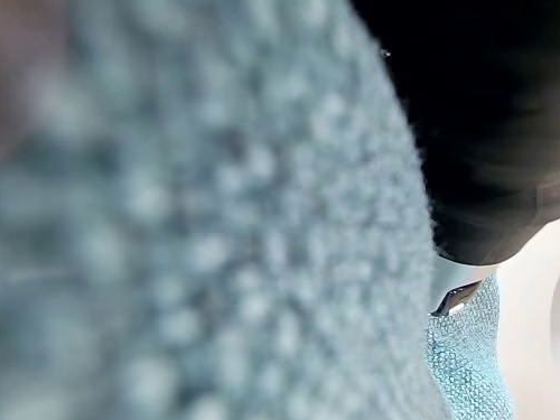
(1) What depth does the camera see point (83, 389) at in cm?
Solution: 3.2 cm.
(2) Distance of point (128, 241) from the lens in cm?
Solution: I'd say 3.6 cm.
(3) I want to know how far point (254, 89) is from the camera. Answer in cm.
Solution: Close to 4.2 cm.
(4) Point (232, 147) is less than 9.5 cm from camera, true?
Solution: Yes
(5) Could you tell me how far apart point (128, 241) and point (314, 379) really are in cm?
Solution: It's about 2.6 cm.
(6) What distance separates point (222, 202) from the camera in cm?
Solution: Close to 4.0 cm.
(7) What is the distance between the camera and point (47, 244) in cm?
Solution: 3.4 cm from the camera.
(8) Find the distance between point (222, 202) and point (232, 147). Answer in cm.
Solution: 0.6 cm
